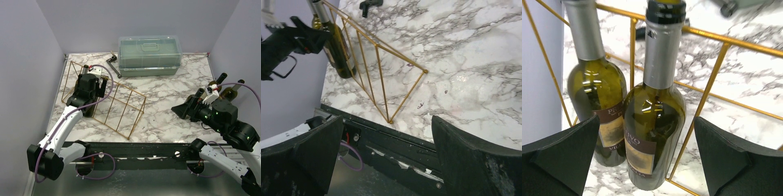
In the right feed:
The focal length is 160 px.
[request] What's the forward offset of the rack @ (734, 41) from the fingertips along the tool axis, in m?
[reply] 0.029 m
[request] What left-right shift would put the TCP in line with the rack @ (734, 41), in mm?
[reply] 67 mm to the right
